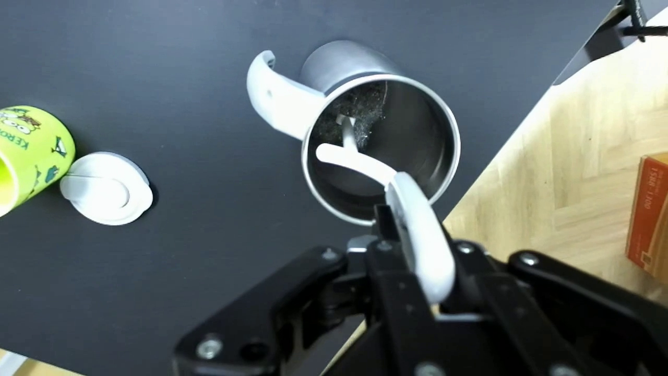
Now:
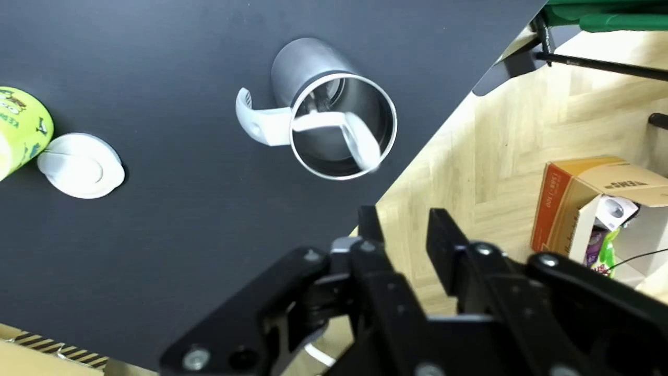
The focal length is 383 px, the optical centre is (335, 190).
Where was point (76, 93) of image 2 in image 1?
[95, 106]
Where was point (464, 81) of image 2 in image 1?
[558, 54]
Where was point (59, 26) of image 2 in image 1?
[70, 32]
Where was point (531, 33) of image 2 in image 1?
[617, 7]
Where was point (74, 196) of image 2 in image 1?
[101, 222]
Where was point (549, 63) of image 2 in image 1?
[641, 39]
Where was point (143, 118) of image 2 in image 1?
[168, 130]
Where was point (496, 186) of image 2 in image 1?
[580, 187]
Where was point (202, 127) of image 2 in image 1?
[235, 136]
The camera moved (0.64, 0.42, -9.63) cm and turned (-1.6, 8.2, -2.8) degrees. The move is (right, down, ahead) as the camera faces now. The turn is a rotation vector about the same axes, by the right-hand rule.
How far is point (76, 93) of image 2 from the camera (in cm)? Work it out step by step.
In image 1: (95, 106)
Lens distortion: small
Without the rotation = (95, 106) rotated by (1.6, -8.2, 2.8) degrees = (14, 70)
Disparity in x = 14 - 76 = -62 px
Pixels from centre = 14 - 335 = -321 px
Depth = (focal length * move right - pixels from centre * move ahead) / disparity = (383 * 0.64 - (-321) * (-9.63)) / (-62) = (245.12 - 3091.23) / (-62) = -2846.11 / (-62) = 45.9 cm
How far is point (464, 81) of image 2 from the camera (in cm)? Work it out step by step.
In image 1: (558, 54)
Lens distortion: small
Without the rotation = (558, 54) rotated by (1.6, -8.2, 2.8) degrees = (498, 61)
Disparity in x = 498 - 464 = 34 px
Pixels from centre = 498 - 335 = 163 px
Depth = (focal length * move right - pixels from centre * move ahead) / disparity = (383 * 0.64 - 163 * (-9.63)) / 34 = (245.12 - (-1569.69)) / 34 = 1814.81 / 34 = 53.4 cm
